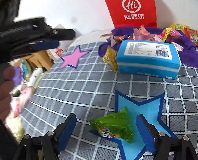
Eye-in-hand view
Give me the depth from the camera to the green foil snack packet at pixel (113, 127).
11 centimeters
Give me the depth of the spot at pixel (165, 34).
25 centimeters
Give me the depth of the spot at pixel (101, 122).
11 centimeters
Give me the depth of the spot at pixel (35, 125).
22 centimeters
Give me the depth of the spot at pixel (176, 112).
12 centimeters
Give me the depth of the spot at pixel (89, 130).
16 centimeters
